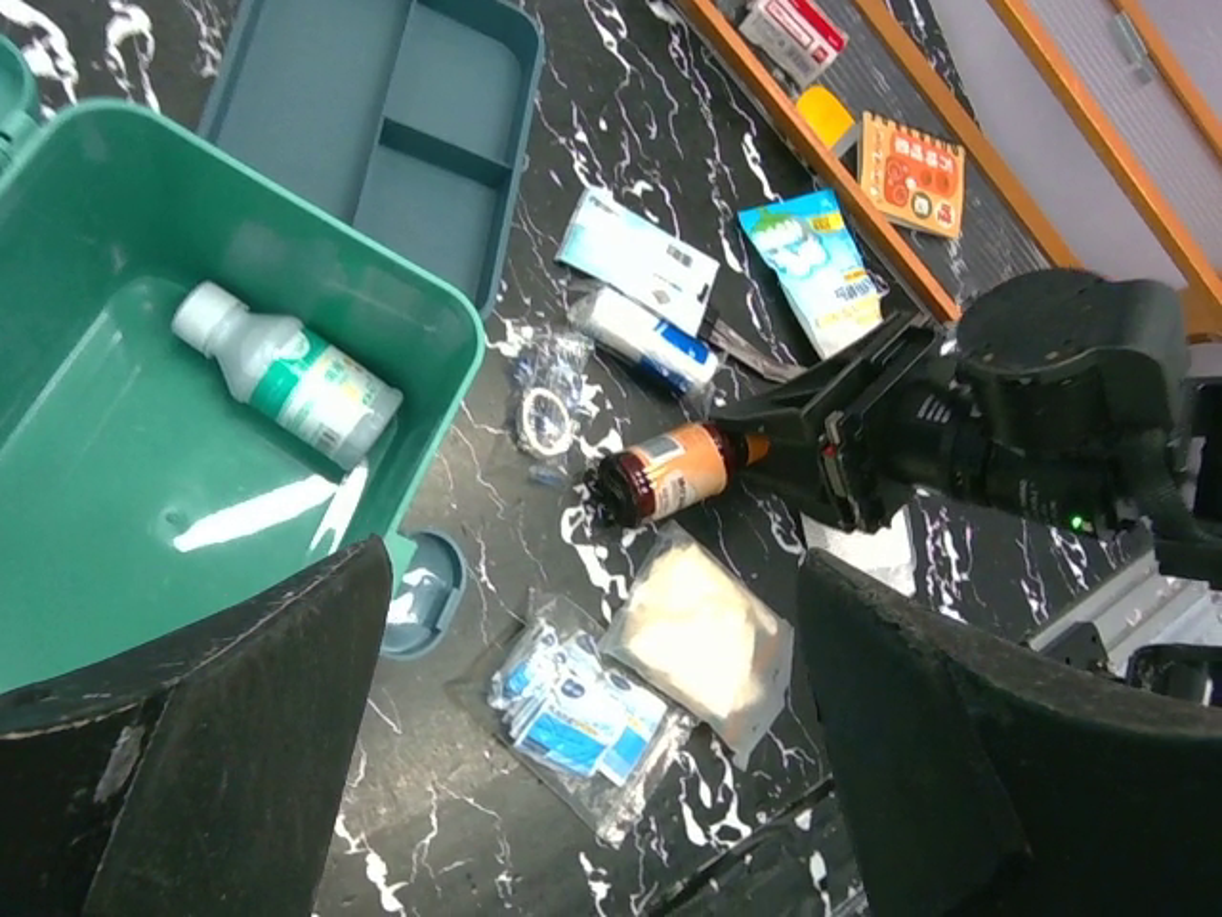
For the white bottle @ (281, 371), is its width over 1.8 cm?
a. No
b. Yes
b
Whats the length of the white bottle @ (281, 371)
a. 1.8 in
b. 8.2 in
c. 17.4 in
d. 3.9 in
d
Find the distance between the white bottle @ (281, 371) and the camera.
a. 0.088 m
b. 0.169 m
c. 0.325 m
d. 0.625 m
c
